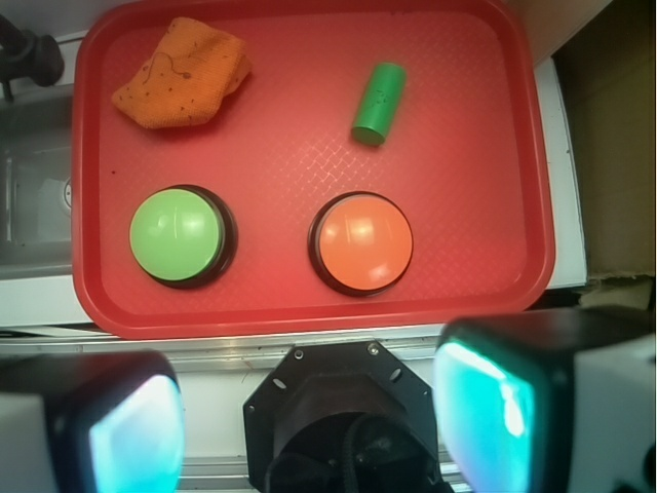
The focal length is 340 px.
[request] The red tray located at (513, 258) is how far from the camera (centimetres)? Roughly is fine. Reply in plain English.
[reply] Depth: 29 cm.
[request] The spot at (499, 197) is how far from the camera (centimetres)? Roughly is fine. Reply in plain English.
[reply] Depth: 30 cm.
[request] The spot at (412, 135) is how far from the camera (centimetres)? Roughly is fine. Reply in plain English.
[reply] Depth: 30 cm.
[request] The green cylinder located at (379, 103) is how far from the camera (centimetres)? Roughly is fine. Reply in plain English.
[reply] Depth: 28 cm.
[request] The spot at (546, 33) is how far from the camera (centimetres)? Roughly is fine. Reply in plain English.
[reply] Depth: 27 cm.
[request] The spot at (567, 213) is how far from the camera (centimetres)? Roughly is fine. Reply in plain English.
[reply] Depth: 30 cm.
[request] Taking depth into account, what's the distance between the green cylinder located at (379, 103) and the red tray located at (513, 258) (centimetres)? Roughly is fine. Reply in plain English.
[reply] Somewhere around 18 cm.
